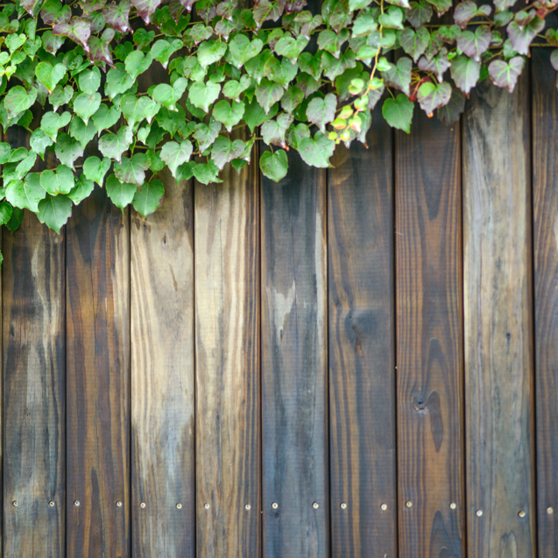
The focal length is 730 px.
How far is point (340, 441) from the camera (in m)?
1.52
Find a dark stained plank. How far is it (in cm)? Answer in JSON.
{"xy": [296, 362], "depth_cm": 154.1}
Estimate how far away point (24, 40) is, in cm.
149.4
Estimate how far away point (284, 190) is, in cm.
154.8
